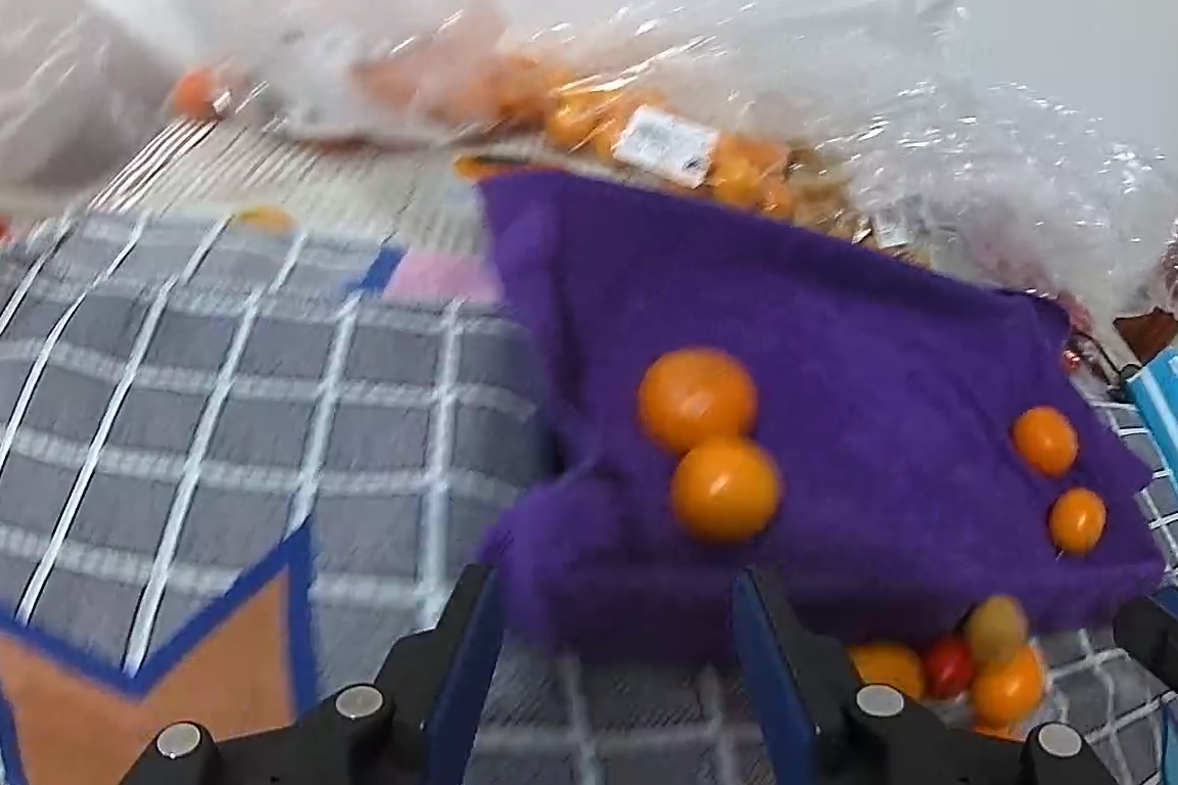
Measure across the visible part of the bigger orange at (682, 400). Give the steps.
Real size ≈ 4.2 cm
Edge pixels: (638, 412), (752, 382)
Size in the image = sqrt((752 - 638)^2 + (412 - 382)^2) = 118 px
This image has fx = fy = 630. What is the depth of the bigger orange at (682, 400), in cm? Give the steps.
Depth = focal length * real size / size in the image = 630 * 4.2 / 118 = 22.4 cm
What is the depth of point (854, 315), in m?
0.334
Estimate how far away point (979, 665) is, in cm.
18.4
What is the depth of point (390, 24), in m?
0.253
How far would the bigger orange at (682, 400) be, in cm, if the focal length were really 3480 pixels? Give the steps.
Depth = focal length * real size / size in the image = 3480 * 4.2 / 118 = 123.9 cm
